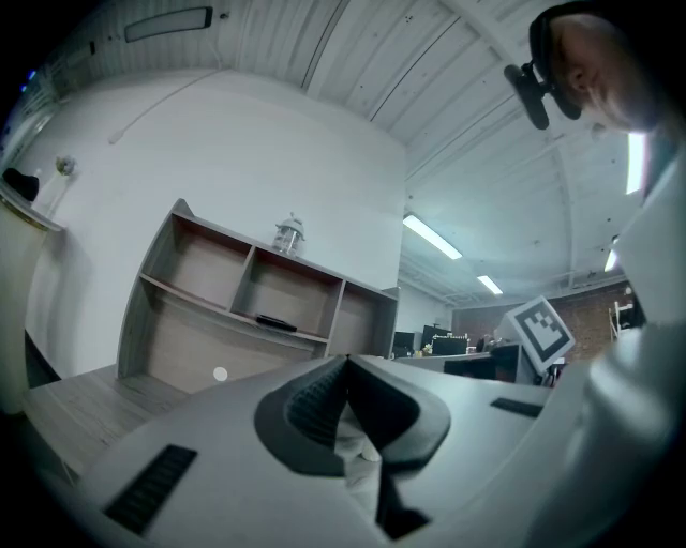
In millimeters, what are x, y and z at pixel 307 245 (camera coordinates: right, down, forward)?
(-147, -121, 653)

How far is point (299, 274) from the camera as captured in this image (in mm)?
611

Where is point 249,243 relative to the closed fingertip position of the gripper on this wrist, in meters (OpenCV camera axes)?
(-0.287, -0.147, 0.329)

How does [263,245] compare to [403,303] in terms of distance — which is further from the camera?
[403,303]

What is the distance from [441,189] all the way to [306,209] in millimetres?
1820

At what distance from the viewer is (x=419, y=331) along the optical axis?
13.476 ft

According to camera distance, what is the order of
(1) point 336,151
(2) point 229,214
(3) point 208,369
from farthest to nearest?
1. (1) point 336,151
2. (2) point 229,214
3. (3) point 208,369

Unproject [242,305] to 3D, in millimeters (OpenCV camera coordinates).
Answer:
(-348, 107, 506)

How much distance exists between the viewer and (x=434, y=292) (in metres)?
4.220

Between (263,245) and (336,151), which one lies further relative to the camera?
(336,151)

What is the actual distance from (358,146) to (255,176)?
0.779 meters

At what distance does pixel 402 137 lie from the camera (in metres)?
1.244

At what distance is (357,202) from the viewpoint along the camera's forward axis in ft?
2.711

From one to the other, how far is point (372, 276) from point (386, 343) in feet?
1.021

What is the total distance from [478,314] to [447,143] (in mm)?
4727

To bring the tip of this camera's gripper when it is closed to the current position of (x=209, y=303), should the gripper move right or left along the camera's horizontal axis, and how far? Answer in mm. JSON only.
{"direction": "left", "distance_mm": 398}

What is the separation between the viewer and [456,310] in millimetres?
4531

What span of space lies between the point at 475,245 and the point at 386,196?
2.418 m

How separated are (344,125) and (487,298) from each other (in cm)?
535.1

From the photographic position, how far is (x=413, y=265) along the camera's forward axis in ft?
11.326

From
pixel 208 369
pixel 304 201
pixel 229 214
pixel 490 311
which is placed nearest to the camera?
pixel 208 369

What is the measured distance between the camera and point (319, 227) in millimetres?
696

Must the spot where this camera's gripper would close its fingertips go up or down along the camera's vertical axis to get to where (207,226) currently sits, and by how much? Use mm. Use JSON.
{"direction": "up", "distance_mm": 200}

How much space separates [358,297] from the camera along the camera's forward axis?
700 millimetres

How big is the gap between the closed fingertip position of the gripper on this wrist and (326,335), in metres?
0.422

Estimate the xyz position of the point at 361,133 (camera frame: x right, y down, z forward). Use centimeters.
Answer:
(15.1, -113.2, 103.8)
